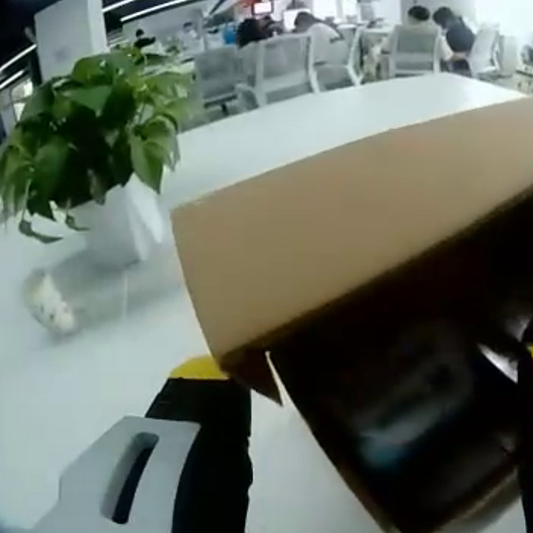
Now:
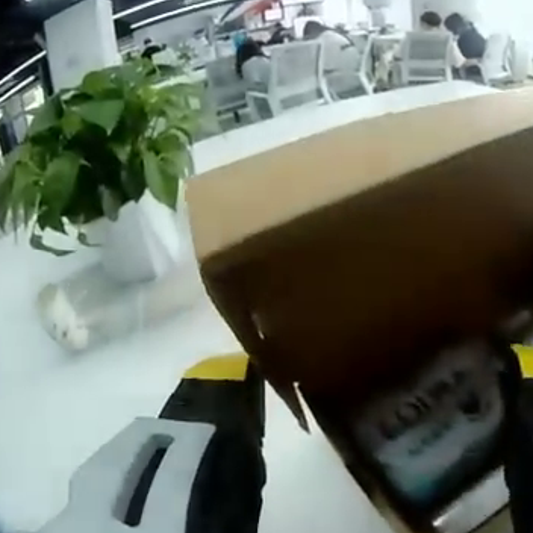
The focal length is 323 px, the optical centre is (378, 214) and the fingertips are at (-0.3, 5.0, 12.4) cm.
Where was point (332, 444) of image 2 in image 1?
[299, 411]
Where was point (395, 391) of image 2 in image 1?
[366, 365]
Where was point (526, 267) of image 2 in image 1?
[499, 246]
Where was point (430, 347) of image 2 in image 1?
[404, 322]
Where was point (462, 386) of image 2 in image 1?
[432, 360]
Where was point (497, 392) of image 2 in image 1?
[467, 366]
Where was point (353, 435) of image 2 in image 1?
[323, 407]
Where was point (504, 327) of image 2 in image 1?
[478, 306]
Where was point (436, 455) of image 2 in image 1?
[404, 427]
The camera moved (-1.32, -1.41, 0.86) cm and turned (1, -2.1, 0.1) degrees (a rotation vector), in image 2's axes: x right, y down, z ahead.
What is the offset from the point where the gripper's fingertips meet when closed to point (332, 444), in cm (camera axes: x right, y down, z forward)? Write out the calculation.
Match in image 1: (299, 411)
Lens distortion: too large to triangulate
Estimated depth ≈ 15.3 cm
Right of the camera ≈ -2.7 cm
Down from the camera ≈ 13.6 cm
Offset = (right, down, depth) - fingertips = (-2.7, 13.6, 15.3) - (-0.3, 5.0, 12.4) = (-2.4, 8.6, 2.9) cm
Is that point where the fingertips would close? no
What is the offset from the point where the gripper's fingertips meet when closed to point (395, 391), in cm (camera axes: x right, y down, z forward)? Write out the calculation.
Match in image 1: (366, 365)
Lens distortion: too large to triangulate
Estimated depth ≈ 20.2 cm
Right of the camera ≈ 1.2 cm
Down from the camera ≈ 12.5 cm
Offset = (right, down, depth) - fingertips = (1.2, 12.5, 20.2) - (-0.3, 5.0, 12.4) = (1.5, 7.5, 7.8) cm
Is that point where the fingertips would close? no
